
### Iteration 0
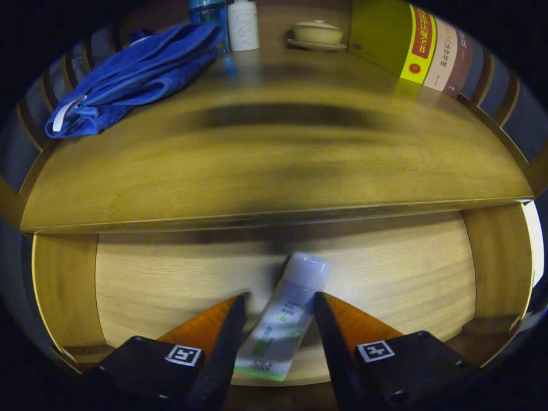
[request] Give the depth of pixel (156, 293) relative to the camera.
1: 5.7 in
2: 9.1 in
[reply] 1: 5.7 in
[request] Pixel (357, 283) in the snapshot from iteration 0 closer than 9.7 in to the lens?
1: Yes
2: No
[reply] 1: Yes

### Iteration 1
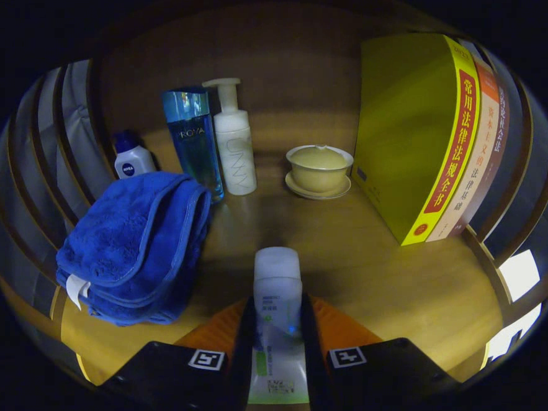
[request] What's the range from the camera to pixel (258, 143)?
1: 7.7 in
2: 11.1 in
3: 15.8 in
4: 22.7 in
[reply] 2: 11.1 in
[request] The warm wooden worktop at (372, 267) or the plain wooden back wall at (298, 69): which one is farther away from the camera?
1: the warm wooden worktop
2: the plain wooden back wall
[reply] 2: the plain wooden back wall
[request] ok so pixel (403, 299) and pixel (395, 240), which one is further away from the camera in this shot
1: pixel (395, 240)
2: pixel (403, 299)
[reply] 1: pixel (395, 240)
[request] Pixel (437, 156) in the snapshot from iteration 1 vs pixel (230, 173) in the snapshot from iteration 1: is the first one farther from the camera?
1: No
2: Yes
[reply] 1: No
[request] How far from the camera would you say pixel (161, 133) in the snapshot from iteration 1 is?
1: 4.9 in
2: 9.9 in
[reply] 2: 9.9 in

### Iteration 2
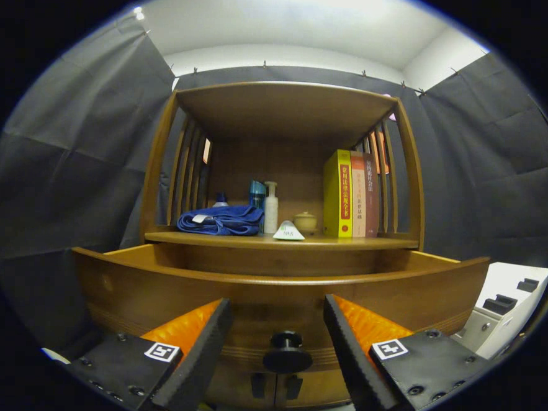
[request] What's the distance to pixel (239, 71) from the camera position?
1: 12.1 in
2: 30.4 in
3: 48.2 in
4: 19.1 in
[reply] 3: 48.2 in
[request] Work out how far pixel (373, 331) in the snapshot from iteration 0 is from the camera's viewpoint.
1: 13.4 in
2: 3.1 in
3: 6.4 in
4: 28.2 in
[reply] 2: 3.1 in
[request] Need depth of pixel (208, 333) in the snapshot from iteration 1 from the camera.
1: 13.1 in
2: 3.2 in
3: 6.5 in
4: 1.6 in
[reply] 2: 3.2 in
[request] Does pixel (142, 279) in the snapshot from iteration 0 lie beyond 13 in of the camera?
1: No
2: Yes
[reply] 1: No
